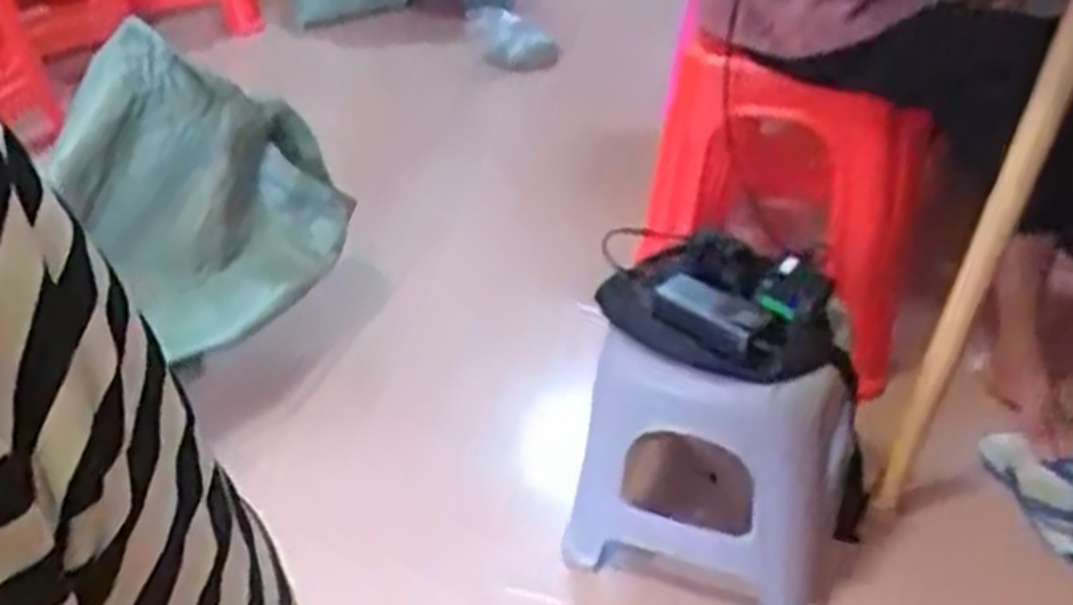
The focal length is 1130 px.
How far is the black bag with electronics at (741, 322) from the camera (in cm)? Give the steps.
Endpoints: (595, 297), (849, 356)
Real span ≈ 29.1 cm
Span in the image = √((849 - 595)² + (356 - 297)²) = 261 px
Distance = focal length · real span / span in the image = 1130 · 29.1 / 261 = 126.0 cm
